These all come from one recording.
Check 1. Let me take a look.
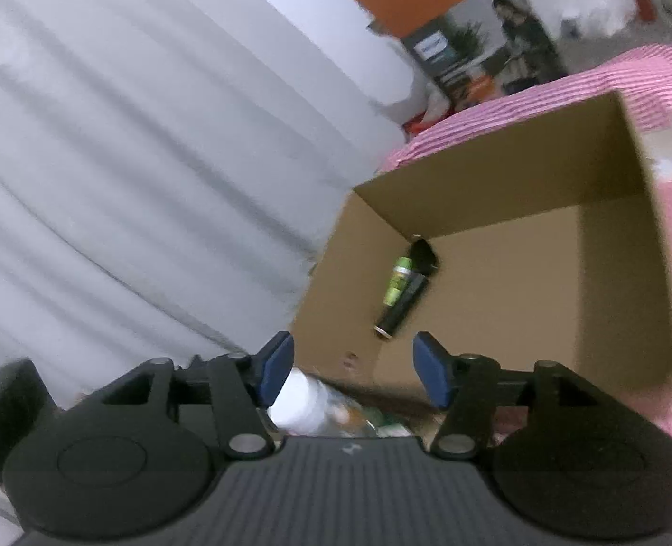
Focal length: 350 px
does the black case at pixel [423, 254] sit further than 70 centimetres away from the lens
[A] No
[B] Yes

A

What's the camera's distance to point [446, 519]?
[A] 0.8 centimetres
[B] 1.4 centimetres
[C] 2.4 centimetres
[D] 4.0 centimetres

D

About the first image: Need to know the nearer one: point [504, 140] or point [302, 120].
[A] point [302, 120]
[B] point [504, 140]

B

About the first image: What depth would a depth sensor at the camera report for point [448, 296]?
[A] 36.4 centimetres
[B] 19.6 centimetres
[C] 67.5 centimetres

A

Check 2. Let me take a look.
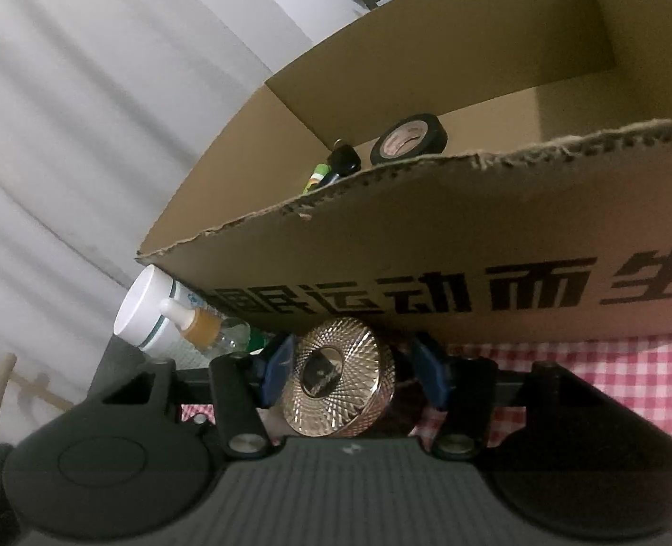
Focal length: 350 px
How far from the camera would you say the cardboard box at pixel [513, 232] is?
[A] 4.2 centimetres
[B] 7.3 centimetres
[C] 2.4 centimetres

B

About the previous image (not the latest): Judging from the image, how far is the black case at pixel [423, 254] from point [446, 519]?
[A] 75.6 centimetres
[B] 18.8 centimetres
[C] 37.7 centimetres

C

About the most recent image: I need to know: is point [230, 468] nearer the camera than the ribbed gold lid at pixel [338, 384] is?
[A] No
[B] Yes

B

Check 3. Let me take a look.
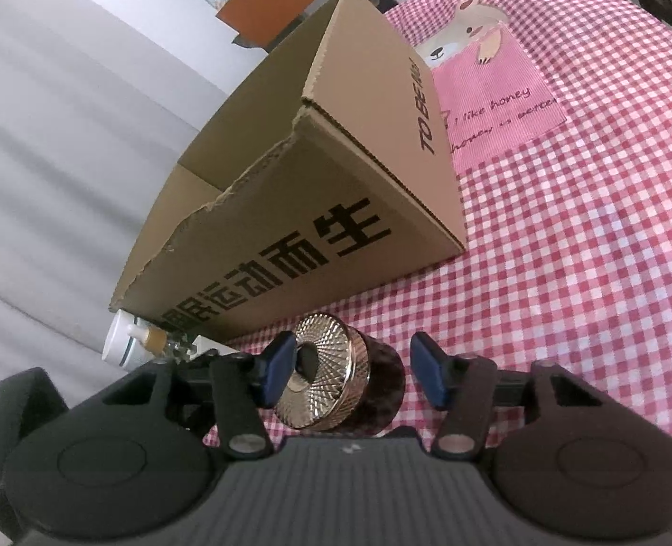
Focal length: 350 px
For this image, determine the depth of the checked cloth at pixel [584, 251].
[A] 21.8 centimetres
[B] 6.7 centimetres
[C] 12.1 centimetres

C

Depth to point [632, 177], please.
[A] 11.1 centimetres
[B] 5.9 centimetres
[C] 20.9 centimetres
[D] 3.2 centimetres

A

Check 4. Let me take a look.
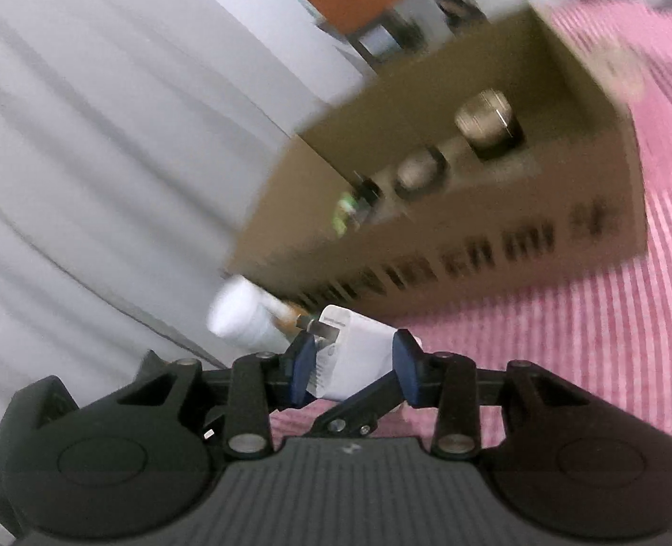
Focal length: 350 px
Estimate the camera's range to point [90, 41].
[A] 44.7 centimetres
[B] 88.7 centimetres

B

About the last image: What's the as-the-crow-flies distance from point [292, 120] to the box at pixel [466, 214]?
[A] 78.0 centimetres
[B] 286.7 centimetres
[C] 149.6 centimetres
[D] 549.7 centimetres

C

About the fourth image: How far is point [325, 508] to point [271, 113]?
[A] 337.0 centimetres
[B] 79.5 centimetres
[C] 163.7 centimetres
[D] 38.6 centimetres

C

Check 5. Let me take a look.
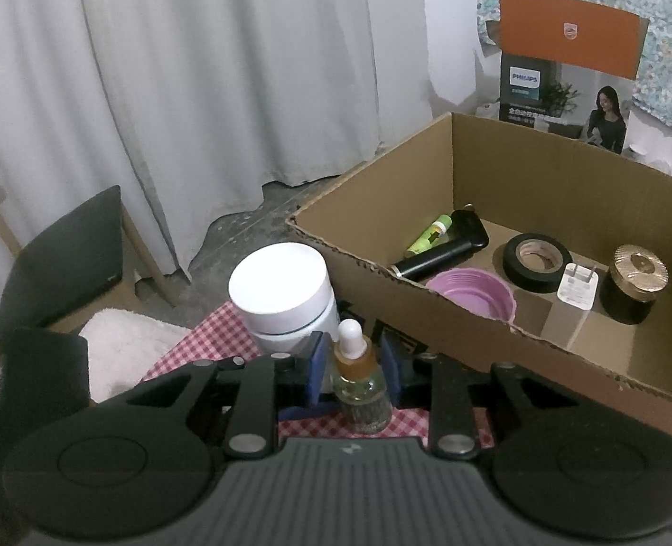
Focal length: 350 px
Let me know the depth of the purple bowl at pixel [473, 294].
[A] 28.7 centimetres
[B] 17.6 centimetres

A

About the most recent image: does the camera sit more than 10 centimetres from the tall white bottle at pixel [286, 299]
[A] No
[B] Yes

B

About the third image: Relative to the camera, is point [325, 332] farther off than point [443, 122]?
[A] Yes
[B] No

B

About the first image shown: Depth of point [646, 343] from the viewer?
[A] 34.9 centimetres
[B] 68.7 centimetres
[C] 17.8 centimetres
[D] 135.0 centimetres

C

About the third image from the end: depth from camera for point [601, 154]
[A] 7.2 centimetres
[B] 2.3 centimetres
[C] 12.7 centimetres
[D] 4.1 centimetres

C

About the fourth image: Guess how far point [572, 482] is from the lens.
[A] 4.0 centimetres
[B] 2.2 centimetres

A

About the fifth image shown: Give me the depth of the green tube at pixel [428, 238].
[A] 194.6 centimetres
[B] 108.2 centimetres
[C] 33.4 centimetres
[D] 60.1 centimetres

C

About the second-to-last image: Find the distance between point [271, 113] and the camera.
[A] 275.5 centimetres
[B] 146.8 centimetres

B

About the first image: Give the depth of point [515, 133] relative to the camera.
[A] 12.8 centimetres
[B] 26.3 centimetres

B

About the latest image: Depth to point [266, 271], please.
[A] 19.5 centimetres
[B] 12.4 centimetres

A

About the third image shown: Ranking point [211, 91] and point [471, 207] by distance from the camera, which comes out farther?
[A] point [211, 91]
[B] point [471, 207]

A

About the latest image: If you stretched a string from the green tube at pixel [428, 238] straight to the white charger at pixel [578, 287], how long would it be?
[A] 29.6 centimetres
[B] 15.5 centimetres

B

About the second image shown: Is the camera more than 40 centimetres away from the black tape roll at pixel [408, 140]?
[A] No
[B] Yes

A

